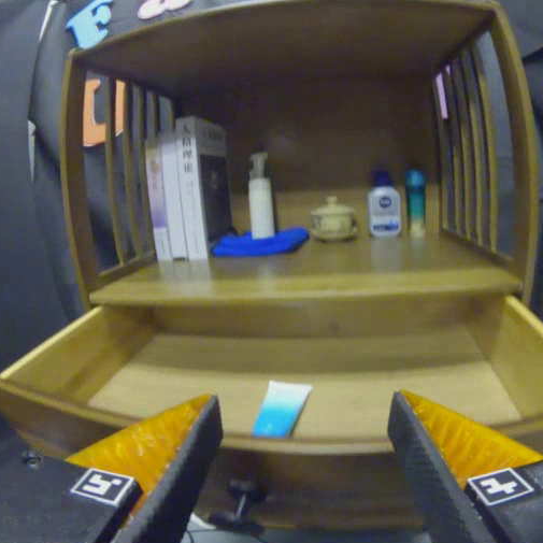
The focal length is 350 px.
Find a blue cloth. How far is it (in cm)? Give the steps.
Pixel: (242, 245)
Edges: (214, 247), (307, 239)
Size in pixels = √((307 - 214)² + (247 - 239)²) = 93 px
Physical size ≈ 16.4 cm
Depth = focal length · physical size / size in pixels = 350 · 16.4 / 93 = 61.7 cm
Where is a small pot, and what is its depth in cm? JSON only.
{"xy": [332, 216], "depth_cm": 60.3}
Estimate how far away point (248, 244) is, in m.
0.58
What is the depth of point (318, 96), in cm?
60.4
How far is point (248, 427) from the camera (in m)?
0.30
